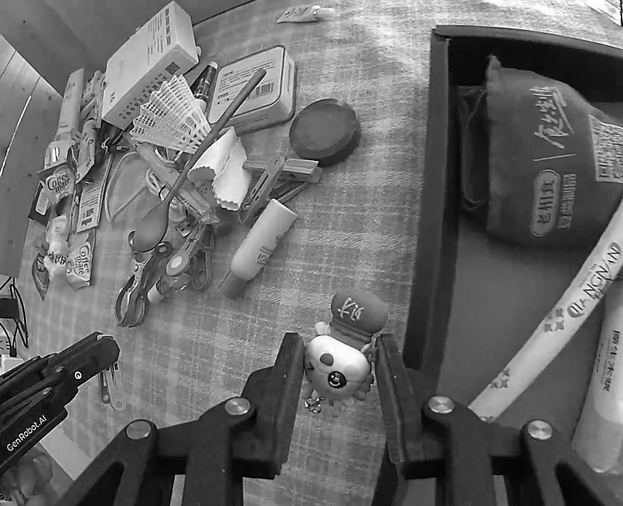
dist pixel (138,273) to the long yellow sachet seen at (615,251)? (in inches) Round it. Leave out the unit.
13
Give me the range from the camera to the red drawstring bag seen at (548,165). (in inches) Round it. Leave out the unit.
5
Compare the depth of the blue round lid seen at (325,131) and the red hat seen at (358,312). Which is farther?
blue round lid
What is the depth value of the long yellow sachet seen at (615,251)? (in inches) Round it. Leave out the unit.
4
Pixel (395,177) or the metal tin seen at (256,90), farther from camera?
metal tin seen at (256,90)
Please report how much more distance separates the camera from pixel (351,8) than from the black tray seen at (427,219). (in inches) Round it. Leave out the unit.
4
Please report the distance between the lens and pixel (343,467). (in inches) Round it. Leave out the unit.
7
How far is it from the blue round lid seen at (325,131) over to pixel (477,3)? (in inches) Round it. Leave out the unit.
7
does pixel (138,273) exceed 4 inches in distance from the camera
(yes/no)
Yes.
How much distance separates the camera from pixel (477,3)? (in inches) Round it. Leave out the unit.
8
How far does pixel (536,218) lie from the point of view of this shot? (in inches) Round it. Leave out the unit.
5
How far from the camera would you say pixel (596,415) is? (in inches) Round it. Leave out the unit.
4
